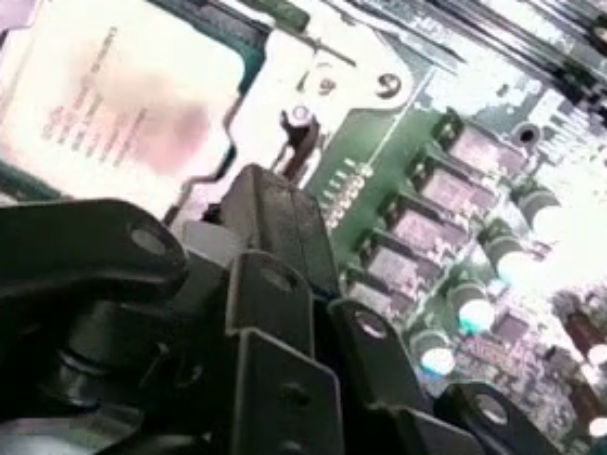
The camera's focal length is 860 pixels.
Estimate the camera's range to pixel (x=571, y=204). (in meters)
About 0.197 m.
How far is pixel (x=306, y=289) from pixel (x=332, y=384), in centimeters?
2.8 cm or so.
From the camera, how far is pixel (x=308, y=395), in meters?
Roughly 0.096 m from the viewpoint.
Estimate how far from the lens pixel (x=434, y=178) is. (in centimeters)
Maybe 18.4 cm.
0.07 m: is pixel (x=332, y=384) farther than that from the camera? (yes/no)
yes
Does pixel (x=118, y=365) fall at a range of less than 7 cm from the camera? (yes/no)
no
